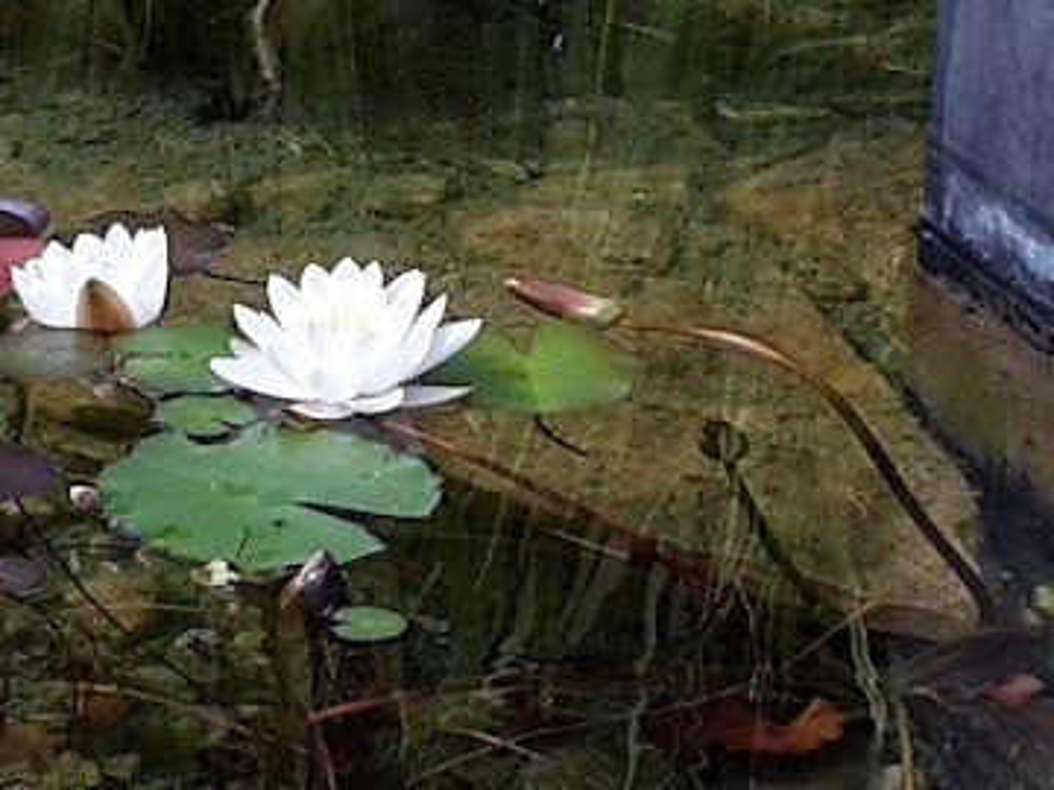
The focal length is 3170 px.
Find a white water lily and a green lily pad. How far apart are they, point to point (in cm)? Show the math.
White water lily: at (346, 343), depth ≈ 140.3 cm
Green lily pad: at (264, 495), depth ≈ 135.7 cm
Offset in the image plane ≈ 7.5 cm
Depth offset = 140.3 - 135.7 = 4.6 cm
Total distance = √(offset in the image plane² + depth offset²) = √(7.5² + 4.6²) = 8.8 cm
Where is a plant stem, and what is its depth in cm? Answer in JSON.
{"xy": [862, 440], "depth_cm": 146.8}
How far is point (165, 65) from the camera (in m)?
1.912
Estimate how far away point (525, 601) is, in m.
1.371
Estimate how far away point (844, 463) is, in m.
1.467
